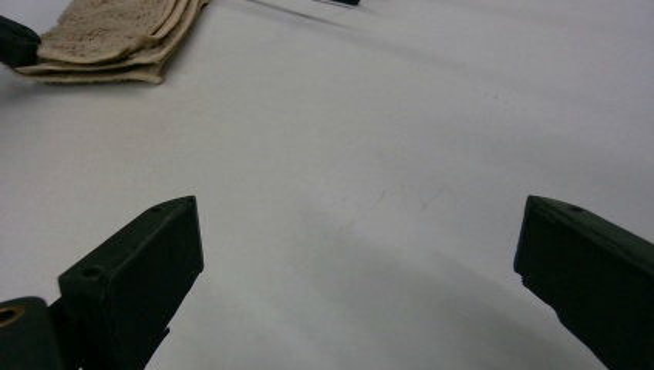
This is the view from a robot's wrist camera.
| pixel of the towel | (116,39) |
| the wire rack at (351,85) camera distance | Not in the image |
